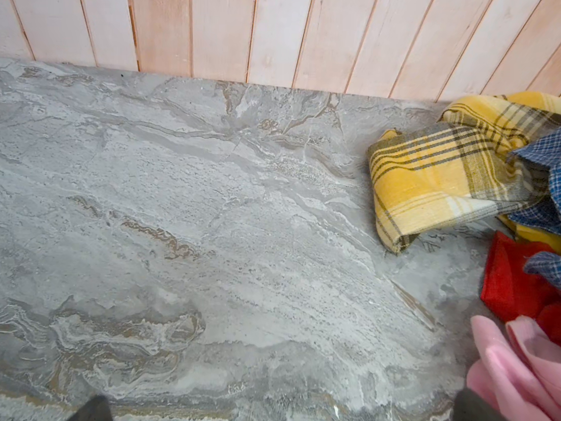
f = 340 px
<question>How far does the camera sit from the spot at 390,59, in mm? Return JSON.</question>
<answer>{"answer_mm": 457}</answer>
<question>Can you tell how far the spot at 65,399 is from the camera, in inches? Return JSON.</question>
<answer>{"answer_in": 8.5}</answer>
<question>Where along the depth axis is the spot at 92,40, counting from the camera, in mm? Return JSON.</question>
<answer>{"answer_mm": 400}</answer>
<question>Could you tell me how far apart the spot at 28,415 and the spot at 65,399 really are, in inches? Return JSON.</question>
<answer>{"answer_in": 0.8}</answer>
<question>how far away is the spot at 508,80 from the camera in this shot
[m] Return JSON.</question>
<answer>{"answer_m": 0.501}</answer>
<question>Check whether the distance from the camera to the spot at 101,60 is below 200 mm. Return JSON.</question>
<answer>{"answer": false}</answer>
